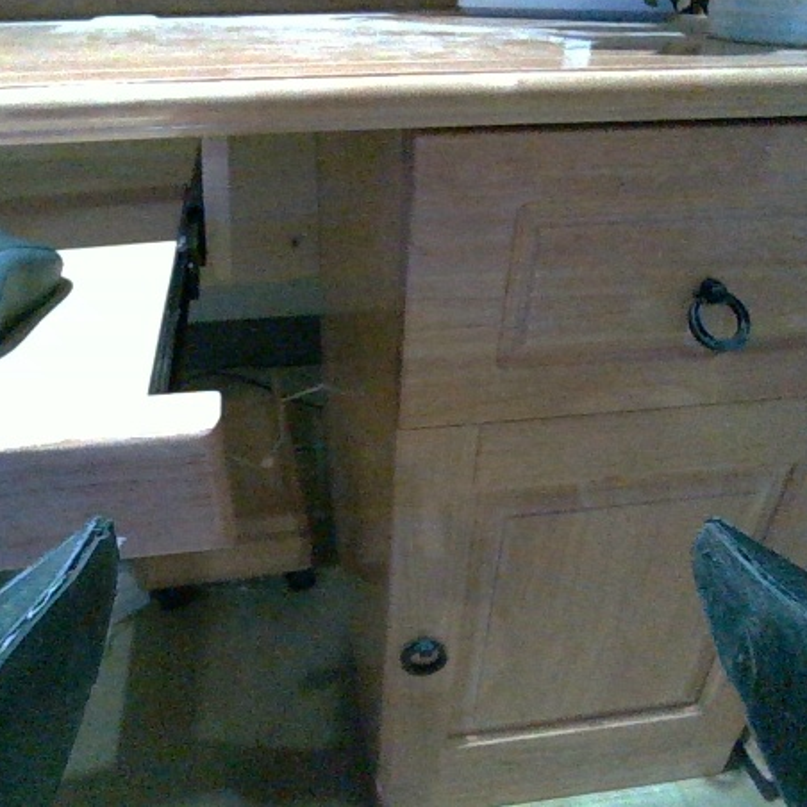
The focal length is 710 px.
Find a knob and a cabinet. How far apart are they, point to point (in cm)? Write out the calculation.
Knob: pixel (424, 654), depth ≈ 64.8 cm
Cabinet: pixel (629, 484), depth ≈ 56.3 cm
Offset across the image ≈ 22.6 cm
Depth offset = 64.8 - 56.3 = 8.5 cm
Total distance = √(offset across the image² + depth offset²) = √(22.6² + 8.5²) = 24.1 cm
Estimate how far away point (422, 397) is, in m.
0.482
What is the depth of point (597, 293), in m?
0.454
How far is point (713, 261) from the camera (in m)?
0.453
